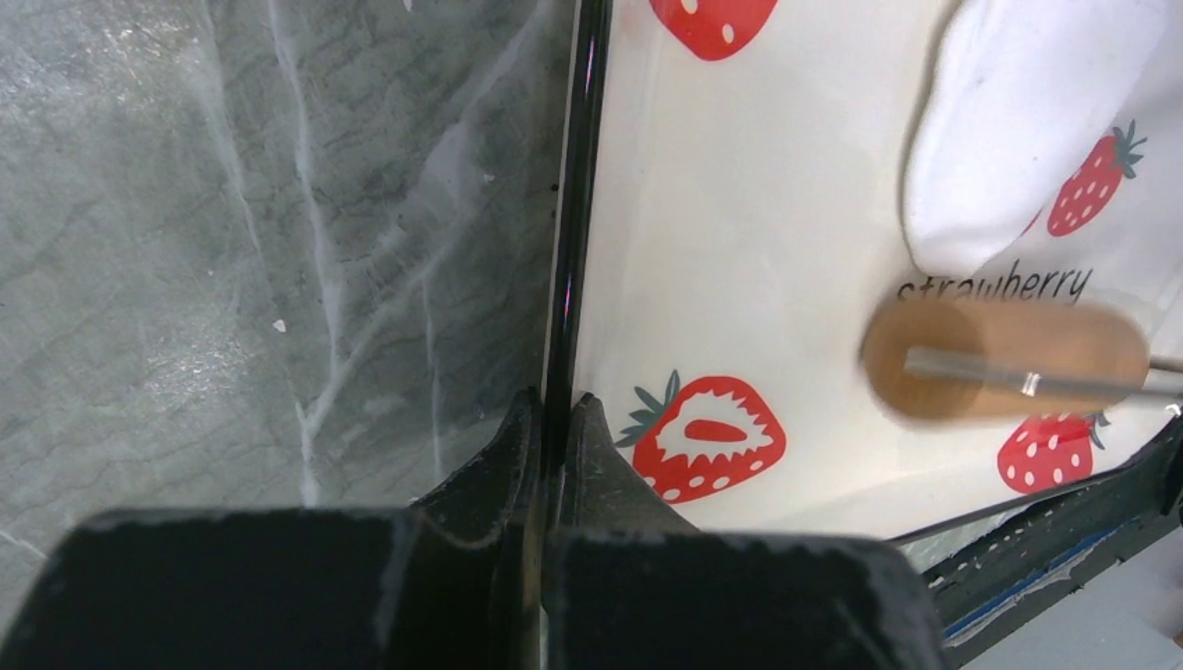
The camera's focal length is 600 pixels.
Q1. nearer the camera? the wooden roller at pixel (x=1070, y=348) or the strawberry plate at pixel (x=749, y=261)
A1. strawberry plate

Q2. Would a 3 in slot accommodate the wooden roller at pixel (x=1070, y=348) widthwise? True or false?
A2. true

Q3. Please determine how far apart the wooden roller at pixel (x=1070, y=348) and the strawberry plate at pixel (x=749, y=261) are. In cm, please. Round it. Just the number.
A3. 12

